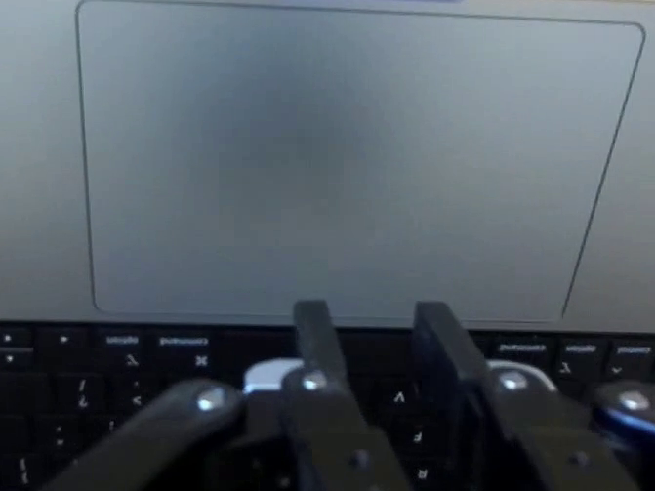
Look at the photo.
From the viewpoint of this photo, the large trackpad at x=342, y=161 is 22.2 cm away.
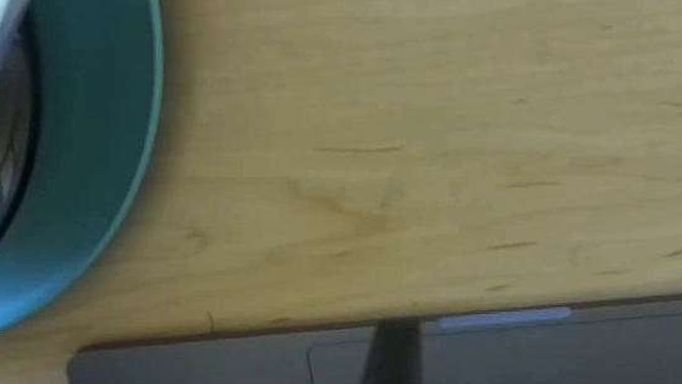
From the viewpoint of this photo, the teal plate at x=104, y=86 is 36.3 cm away.
